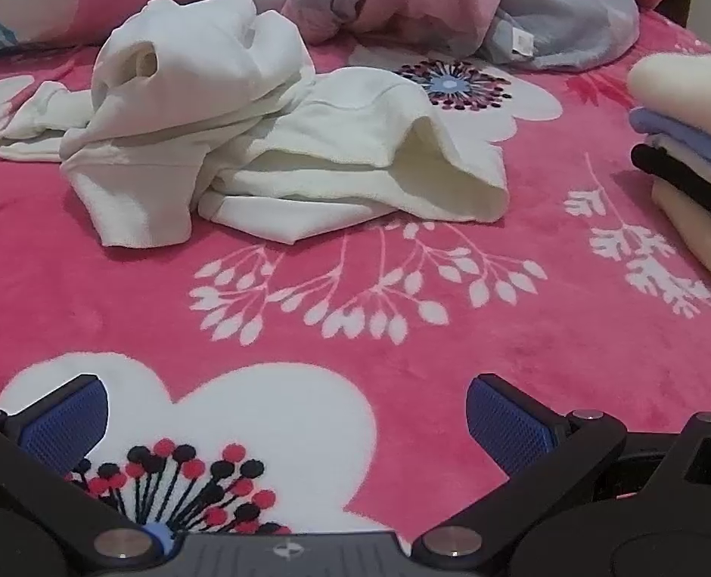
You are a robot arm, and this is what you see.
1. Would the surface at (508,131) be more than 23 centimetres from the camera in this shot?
yep
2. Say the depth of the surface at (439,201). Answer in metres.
0.376 metres
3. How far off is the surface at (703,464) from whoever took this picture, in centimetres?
8.0 centimetres
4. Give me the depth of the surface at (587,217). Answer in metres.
0.384 metres
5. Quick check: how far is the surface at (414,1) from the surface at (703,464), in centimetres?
55.6 centimetres
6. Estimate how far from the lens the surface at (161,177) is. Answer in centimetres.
33.4 centimetres
